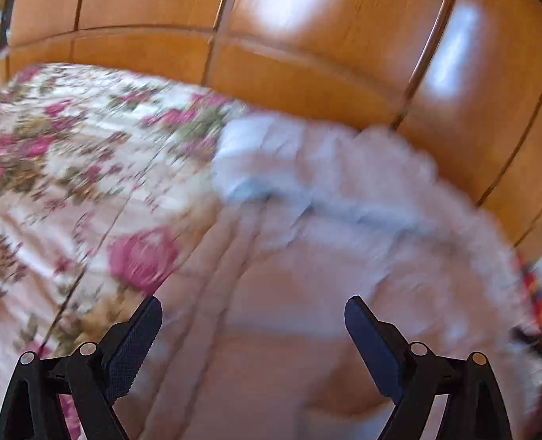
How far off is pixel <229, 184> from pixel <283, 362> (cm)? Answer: 14.7
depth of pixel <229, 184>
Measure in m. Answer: 0.208
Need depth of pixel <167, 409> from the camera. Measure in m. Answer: 0.086
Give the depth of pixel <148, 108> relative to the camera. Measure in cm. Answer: 30.8
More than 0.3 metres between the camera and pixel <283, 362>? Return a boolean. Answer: false
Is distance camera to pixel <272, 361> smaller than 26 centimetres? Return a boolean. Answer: true
